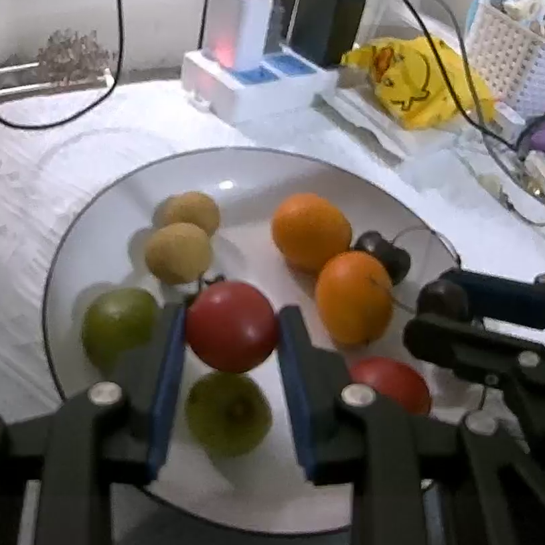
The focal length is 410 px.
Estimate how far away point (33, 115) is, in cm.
25.1
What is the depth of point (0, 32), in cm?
136.6
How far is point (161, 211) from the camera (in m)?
0.185
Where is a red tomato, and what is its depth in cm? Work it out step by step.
Location: (232, 329)
Opposite edges: (199, 294), (264, 359)
Span in the image = √((264 − 199)² + (359 − 294)²) = 92 px
Physical span ≈ 2.6 cm
Depth = focal length × physical span / span in the image = 410 × 2.6 / 92 = 11.6 cm
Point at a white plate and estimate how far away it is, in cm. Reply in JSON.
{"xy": [258, 492], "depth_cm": 10.9}
